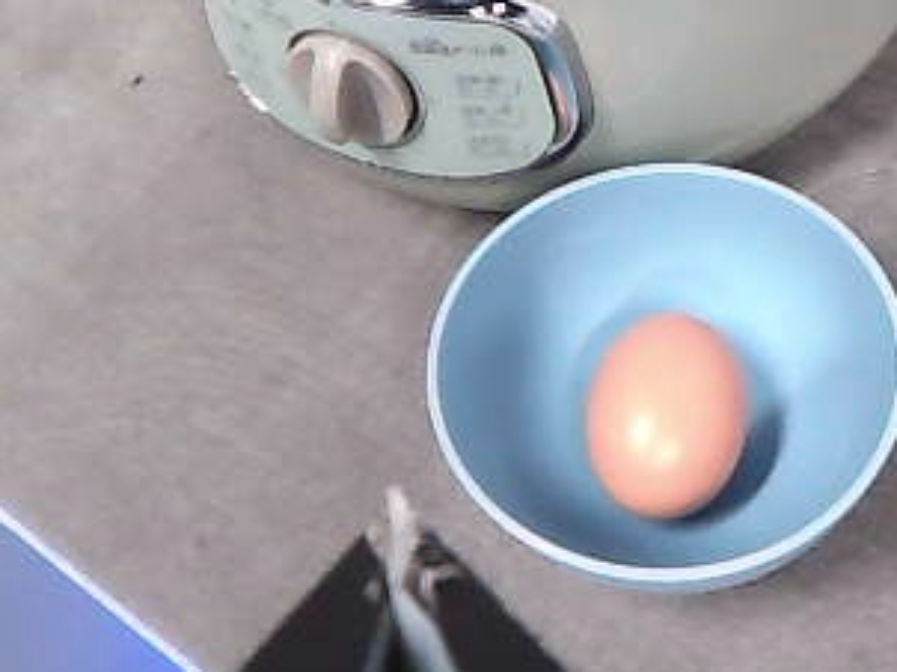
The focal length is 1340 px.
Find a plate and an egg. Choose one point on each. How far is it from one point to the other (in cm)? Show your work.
Plate: pixel (515, 447), depth ≈ 37.4 cm
Egg: pixel (672, 414), depth ≈ 35.2 cm
Difference in the image plane ≈ 4.1 cm
Depth difference = 37.4 - 35.2 = 2.2 cm
Straight-line distance = sqrt(difference in the image plane^2 + depth difference^2) = sqrt(4.1^2 + 2.2^2) = 4.7 cm
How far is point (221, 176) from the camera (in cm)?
48.0
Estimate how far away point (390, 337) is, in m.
0.431
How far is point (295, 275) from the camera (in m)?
0.451
